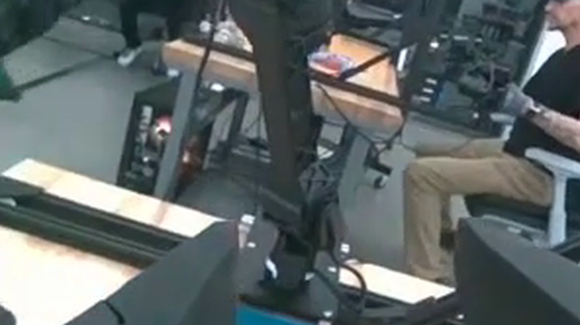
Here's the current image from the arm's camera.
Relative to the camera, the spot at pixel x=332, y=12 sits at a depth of 58.7 cm.
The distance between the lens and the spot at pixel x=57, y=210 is 81.9 cm.
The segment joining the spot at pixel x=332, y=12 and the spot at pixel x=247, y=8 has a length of 9.0 cm.
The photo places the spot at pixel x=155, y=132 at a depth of 287.7 cm.
